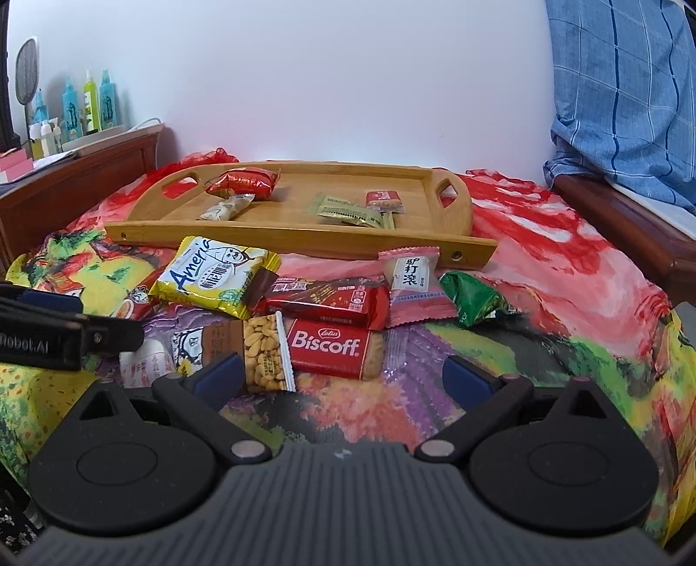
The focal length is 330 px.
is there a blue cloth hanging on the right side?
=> Yes, a blue checked cloth hangs on the right.
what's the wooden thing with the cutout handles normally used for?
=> carrying or serving things
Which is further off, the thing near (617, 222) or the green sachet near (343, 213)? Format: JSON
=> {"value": "thing near (617, 222)"}
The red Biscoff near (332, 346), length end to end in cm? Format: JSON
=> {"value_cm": 5.4}
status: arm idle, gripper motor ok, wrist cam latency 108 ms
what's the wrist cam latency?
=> 108 ms
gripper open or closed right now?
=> open
